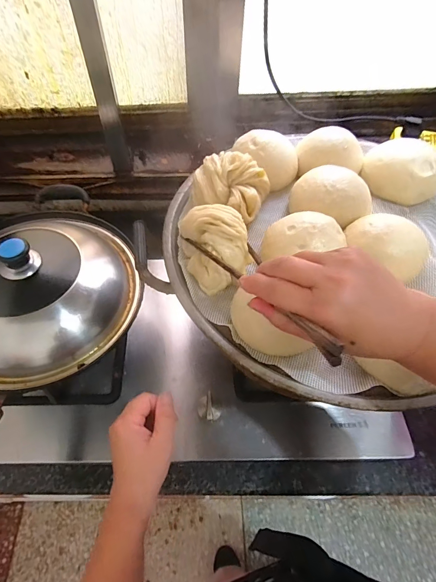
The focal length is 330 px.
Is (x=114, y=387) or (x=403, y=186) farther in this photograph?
(x=114, y=387)

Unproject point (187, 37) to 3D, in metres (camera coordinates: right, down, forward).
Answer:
(-0.056, -0.440, 0.597)

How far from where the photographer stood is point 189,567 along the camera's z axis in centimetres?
100.8

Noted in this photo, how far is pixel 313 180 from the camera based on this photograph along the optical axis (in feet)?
1.340

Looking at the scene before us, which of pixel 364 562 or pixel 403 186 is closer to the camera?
pixel 403 186

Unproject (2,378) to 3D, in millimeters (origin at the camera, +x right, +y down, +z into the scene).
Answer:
(-285, 115, 417)

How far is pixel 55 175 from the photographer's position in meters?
0.667

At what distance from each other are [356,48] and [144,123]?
55.9 centimetres

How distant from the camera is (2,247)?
41.8 cm

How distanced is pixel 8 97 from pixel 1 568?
4.326 ft

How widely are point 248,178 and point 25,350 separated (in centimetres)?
39.0

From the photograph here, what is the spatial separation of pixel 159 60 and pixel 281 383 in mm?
622

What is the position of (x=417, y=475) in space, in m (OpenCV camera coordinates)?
(0.293, 0.274, 0.508)

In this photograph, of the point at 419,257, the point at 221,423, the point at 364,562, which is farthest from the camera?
the point at 364,562

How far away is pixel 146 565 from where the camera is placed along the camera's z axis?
39.94 inches

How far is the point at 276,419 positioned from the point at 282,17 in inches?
38.28

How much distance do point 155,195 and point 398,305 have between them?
60.5cm

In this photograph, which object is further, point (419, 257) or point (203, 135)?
point (203, 135)

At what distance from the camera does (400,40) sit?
790 millimetres

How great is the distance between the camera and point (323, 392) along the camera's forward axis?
12.19 inches

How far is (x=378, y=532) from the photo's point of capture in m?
1.109

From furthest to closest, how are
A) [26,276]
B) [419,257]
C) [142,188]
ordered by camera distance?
[142,188] → [26,276] → [419,257]

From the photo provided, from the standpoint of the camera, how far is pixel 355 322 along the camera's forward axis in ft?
0.709
